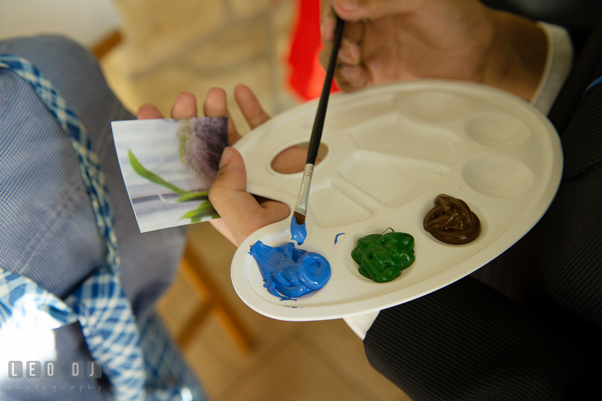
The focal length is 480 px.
**Could you check which is nearer to the camera, the paintbrush or pixel (462, 13)?**
The paintbrush.

**How far does the white plastic paint palette lie from the point of view of this shot? Round it.**
40 centimeters from the camera.

**Distance of pixel (579, 261) from the lens? Round it.**
About 34 centimeters.

